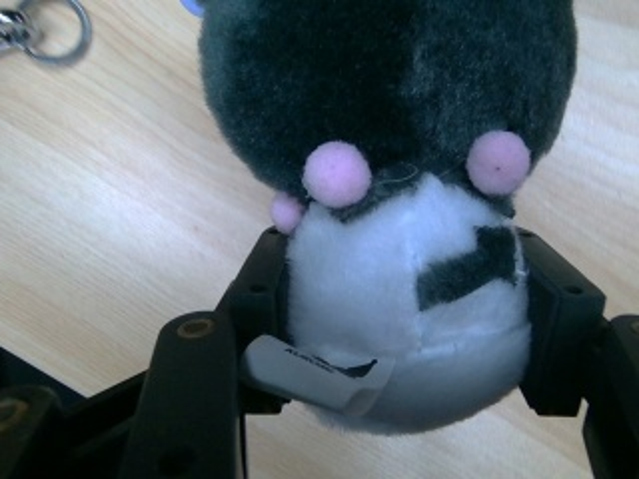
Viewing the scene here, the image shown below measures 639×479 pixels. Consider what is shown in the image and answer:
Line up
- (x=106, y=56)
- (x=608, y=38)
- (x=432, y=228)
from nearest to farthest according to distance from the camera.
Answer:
(x=432, y=228)
(x=608, y=38)
(x=106, y=56)

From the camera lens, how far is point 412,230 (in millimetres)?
59

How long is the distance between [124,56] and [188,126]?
0.04 meters

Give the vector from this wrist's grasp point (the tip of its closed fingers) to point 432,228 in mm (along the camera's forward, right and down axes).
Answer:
(-51, -3, -8)

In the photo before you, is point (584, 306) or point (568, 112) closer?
point (584, 306)

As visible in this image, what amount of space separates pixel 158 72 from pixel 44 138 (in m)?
0.06

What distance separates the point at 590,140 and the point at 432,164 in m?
0.15

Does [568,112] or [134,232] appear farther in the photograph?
[134,232]

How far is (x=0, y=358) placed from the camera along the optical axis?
0.729ft

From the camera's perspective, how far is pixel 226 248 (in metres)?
0.19

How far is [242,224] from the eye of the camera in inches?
7.56

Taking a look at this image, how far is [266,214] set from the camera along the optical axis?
19.0 centimetres

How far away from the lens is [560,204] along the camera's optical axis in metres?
0.17

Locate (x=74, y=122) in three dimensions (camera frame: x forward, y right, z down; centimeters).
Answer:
(19.8, -10.6, -5.1)

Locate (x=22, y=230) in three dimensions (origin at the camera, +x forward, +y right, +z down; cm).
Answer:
(20.6, -13.2, -0.4)

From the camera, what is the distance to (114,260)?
20.2 cm

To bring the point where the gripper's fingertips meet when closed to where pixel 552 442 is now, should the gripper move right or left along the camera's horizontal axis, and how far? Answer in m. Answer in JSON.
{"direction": "right", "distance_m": 0.084}

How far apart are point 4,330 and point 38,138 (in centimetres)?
8.9

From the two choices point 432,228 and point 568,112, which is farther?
point 568,112

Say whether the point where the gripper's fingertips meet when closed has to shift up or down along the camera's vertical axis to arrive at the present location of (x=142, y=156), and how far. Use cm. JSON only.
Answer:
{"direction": "up", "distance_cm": 4.2}

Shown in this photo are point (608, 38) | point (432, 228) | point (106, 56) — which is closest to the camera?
point (432, 228)

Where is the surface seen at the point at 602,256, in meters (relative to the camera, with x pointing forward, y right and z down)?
(0.172, 0.119, 0.007)

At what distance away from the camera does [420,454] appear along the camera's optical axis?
19.1cm

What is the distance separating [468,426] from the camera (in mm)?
186

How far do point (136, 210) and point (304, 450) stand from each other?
131mm

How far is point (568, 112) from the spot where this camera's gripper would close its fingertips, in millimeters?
117

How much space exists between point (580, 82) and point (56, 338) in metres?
0.26
